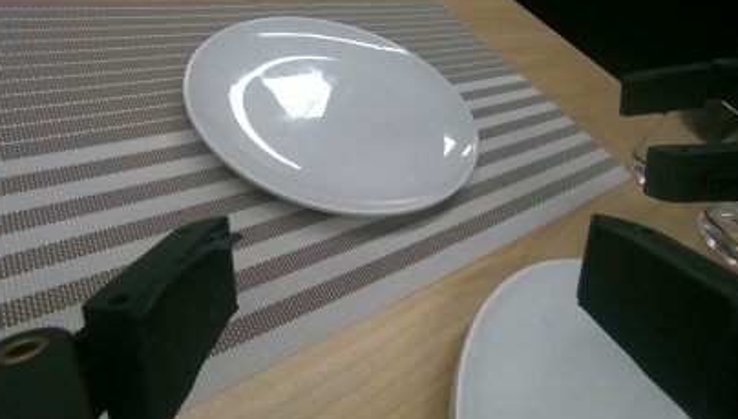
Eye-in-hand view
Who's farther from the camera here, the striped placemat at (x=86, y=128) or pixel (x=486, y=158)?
pixel (x=486, y=158)
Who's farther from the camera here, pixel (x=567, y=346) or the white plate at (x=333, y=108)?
white plate at (x=333, y=108)
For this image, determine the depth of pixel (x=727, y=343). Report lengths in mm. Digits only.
63
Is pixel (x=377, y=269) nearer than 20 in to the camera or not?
yes
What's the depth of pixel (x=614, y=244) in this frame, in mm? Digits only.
84
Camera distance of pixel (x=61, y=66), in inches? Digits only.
9
